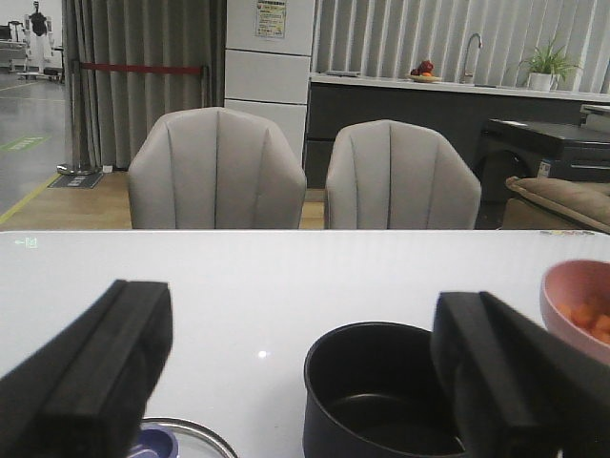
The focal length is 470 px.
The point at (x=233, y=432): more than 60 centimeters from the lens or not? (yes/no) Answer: no
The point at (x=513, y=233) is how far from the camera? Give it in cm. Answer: 102.5 centimeters
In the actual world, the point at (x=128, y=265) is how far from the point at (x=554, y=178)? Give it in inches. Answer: 65.5 inches
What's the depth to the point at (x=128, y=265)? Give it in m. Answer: 0.737 meters
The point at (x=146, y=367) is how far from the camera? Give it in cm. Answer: 8.9 centimeters
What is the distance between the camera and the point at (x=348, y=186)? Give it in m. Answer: 1.335 meters
